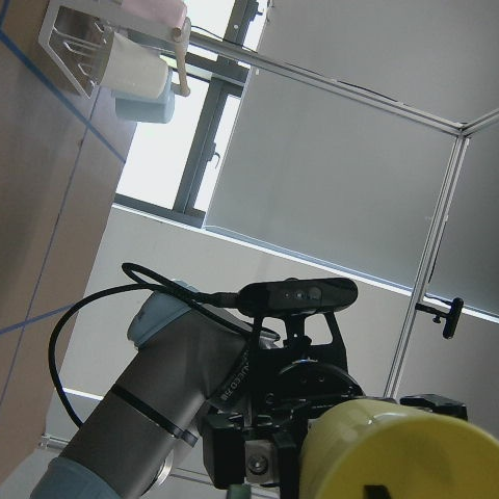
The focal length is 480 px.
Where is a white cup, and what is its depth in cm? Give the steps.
Location: (127, 68)
Opposite edges: (97, 55), (166, 78)
Span in the image = √((166 − 97)² + (78 − 55)²) = 73 px
True span ≈ 9.9 cm
Depth = focal length × true span / span in the image = 480 × 9.9 / 73 = 65.1 cm
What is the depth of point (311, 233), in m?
2.587
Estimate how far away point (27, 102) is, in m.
0.660
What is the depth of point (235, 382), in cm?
41.6
